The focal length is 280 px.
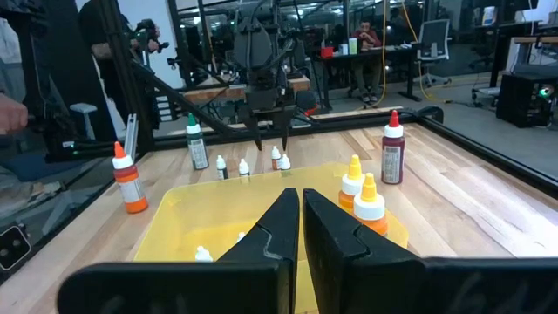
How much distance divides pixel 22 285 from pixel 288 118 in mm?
442

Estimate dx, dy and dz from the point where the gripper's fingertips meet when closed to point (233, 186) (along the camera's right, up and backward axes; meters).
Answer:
(-0.073, -0.023, -0.287)

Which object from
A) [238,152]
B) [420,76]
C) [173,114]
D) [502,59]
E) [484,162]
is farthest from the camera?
[420,76]

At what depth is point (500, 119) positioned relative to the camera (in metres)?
3.254

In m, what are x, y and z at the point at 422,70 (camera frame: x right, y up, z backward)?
(2.358, 1.415, -4.622)

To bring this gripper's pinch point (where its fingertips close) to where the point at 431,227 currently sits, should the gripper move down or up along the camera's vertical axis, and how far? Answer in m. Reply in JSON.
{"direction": "down", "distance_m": 0.071}

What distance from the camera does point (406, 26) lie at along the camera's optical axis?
161.57 inches

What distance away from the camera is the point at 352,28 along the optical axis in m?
3.993

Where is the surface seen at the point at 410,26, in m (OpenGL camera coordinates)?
(1.895, 1.869, -4.052)

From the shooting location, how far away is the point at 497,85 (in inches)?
154.73

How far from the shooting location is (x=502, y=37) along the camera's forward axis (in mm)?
3622

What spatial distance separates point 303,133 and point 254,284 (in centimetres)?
73.2

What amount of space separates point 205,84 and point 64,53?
7.056ft

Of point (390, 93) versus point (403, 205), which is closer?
point (403, 205)

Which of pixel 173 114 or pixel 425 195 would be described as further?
pixel 173 114

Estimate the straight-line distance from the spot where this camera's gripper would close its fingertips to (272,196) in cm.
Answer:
30.7

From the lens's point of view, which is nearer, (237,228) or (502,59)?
(237,228)

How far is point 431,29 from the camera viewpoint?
4.021 m

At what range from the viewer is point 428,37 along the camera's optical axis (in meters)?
4.061

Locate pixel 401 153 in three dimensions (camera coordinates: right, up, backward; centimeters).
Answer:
(19.6, 0.6, -45.0)

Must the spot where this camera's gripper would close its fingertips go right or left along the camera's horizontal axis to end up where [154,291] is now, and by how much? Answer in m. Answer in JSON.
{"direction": "left", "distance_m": 0.025}

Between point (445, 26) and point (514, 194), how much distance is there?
14.895 feet

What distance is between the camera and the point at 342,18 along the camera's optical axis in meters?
3.962

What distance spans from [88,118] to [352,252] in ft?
9.200

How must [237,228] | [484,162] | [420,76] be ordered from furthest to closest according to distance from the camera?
[420,76]
[484,162]
[237,228]

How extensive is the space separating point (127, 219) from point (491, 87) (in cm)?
479.1

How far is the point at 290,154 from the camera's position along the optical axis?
2.090 ft
